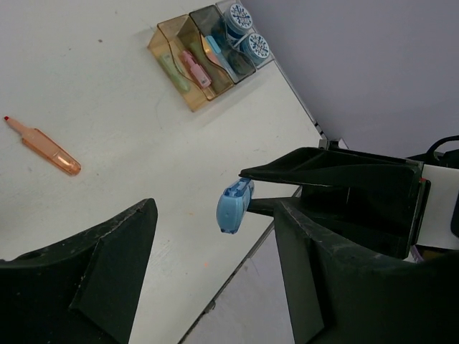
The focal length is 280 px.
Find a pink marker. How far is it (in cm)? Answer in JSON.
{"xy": [196, 71], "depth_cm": 56.7}
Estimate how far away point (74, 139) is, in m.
0.43
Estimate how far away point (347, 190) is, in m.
0.23
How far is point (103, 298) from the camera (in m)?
0.09
